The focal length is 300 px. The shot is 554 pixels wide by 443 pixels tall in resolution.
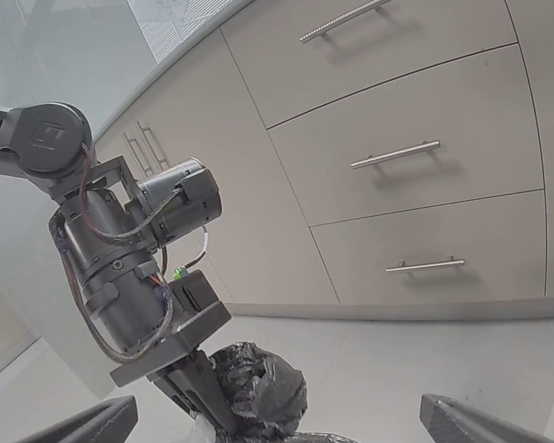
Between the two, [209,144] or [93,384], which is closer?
[209,144]

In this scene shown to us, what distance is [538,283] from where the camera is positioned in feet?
1.450

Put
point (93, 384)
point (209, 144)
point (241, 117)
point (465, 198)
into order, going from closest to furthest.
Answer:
point (465, 198) < point (241, 117) < point (209, 144) < point (93, 384)

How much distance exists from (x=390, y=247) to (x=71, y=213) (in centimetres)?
54.1

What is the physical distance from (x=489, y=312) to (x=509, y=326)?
5.6 cm

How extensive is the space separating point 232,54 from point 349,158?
0.972 ft

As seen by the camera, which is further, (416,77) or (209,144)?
(209,144)

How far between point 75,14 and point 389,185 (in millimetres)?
1434

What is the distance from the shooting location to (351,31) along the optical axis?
422mm

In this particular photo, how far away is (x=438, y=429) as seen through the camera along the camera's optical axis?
7.0cm

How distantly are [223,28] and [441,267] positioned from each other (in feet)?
1.988

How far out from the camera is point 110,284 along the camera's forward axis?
0.174 meters

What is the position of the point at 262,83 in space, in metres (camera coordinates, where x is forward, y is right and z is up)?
(0.538, -0.027, 0.258)

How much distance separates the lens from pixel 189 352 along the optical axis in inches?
6.55

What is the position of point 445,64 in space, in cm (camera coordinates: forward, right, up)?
(38.0, 24.4, 23.2)

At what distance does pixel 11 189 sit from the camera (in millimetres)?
785

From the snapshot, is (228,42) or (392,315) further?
(392,315)

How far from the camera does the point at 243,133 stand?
0.614 m

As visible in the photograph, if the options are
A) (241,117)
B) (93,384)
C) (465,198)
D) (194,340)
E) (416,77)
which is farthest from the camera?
(93,384)

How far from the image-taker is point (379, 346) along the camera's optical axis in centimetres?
67.7

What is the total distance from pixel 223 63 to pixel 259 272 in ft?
1.712

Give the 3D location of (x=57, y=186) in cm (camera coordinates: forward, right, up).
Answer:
(19.1, -16.2, 2.9)

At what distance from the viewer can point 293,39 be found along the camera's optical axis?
0.470 meters
